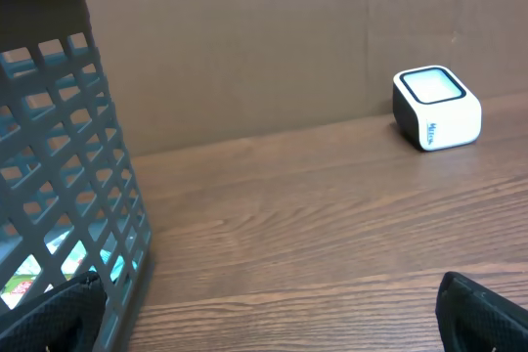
Q: Estimate how much forward motion is left before the fingertips draw even with the grey basket located at (x=56, y=172). Answer in m. Tell me briefly.
A: Roughly 0.103 meters.
